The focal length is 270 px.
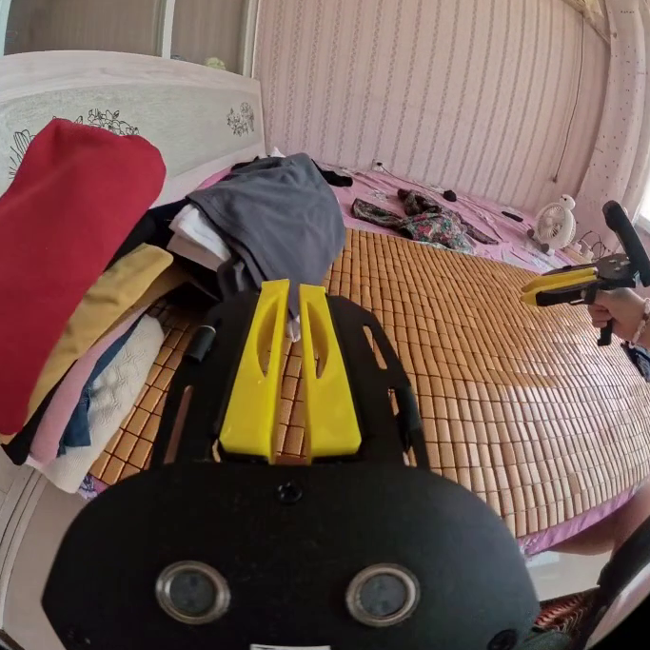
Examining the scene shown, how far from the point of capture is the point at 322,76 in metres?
1.371

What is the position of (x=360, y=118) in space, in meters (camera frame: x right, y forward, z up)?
(0.297, 1.574, 1.490)

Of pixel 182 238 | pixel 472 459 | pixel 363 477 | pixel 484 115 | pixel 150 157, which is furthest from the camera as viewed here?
pixel 484 115

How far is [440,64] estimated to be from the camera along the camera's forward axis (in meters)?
1.207

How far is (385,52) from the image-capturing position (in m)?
1.203

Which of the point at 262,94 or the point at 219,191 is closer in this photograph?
the point at 219,191

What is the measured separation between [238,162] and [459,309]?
147.1cm

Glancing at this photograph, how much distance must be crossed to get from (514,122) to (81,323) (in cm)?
263.7

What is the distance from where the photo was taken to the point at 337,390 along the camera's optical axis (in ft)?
0.259

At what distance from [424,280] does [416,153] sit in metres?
1.567

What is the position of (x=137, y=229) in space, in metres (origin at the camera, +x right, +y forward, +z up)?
(-0.245, 0.278, 0.117)

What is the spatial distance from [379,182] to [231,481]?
5.873 ft

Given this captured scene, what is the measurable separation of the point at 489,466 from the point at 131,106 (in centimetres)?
125.1

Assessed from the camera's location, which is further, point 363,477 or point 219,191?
point 219,191

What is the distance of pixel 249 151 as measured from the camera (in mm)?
1499

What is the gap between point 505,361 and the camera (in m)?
0.559

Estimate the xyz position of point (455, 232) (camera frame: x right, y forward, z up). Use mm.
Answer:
(536, 971, 353)

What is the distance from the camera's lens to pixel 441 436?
1.338 ft

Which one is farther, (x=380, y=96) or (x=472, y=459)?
(x=380, y=96)

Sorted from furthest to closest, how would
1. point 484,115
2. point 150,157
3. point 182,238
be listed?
point 484,115 > point 182,238 > point 150,157

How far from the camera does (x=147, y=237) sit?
0.300m

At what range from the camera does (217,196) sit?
331 mm

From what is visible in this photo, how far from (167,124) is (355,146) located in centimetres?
147.3
